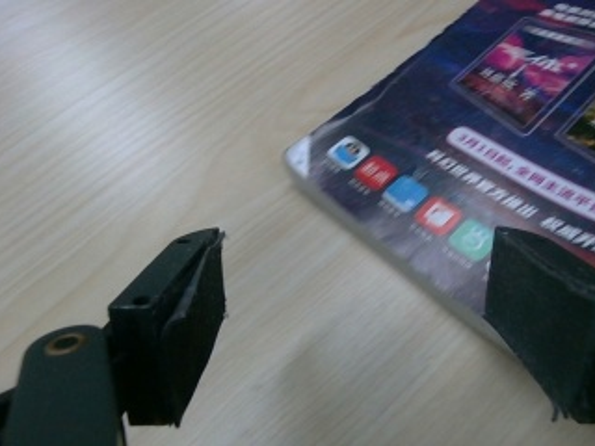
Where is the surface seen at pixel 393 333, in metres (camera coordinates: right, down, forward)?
(0.032, 0.037, 0.133)

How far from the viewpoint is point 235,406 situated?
13.2 cm

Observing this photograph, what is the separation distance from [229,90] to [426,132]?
10.9cm

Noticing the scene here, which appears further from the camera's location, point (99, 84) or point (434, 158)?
point (99, 84)

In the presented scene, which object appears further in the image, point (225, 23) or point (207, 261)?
point (225, 23)

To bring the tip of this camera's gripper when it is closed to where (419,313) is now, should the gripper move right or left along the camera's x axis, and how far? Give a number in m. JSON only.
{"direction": "right", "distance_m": 0.024}

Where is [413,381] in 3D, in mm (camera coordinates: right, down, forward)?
(36, 50, 124)

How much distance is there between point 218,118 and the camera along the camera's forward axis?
0.679ft

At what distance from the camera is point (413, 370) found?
125 mm

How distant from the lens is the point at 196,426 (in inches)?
5.18

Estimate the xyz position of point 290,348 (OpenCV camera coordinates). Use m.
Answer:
(-0.002, 0.043, 0.138)

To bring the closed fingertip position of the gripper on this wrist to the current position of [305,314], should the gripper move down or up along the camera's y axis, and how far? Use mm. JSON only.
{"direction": "down", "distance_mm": 25}

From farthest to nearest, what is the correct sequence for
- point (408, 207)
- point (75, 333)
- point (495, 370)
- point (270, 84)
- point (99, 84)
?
1. point (99, 84)
2. point (270, 84)
3. point (408, 207)
4. point (495, 370)
5. point (75, 333)

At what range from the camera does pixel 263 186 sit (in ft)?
0.581

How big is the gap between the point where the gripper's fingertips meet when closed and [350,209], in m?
0.042

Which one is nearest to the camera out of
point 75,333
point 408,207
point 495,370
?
point 75,333

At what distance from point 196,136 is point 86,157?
0.194ft

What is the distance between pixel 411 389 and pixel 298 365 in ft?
0.122

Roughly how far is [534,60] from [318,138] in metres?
0.102

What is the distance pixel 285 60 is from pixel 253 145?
0.202ft

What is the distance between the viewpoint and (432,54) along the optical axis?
0.611 feet

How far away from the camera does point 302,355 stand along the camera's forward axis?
13.6 centimetres

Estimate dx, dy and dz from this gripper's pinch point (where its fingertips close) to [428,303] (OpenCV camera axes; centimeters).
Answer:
(2.8, 2.0, 2.2)

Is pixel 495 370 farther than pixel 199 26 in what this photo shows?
No

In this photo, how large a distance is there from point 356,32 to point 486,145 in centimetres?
10.9

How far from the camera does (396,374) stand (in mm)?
126

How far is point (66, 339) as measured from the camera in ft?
0.224
